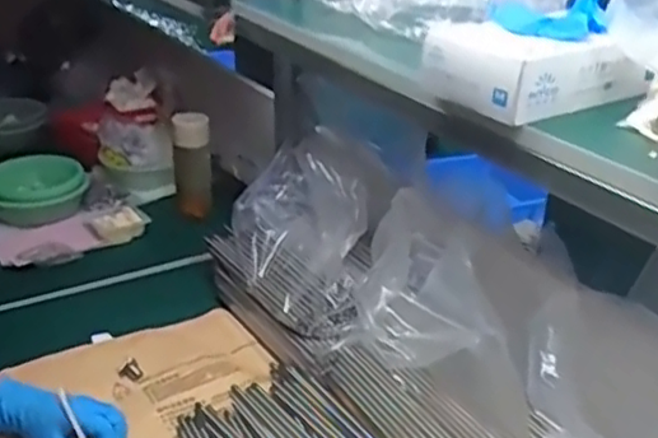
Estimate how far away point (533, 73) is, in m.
0.70
